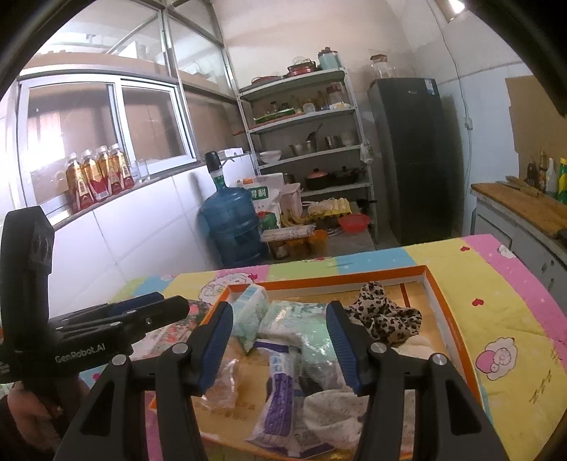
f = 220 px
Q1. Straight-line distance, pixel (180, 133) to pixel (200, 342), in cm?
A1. I get 136.8 centimetres.

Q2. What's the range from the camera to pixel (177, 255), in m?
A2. It's roughly 0.849 metres from the lens.

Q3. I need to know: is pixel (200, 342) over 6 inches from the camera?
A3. no

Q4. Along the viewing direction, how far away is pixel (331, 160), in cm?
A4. Approximately 202.3 centimetres.

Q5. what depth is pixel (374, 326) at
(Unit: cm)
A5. I'd estimate 19.3 centimetres.

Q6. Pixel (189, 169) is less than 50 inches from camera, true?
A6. yes

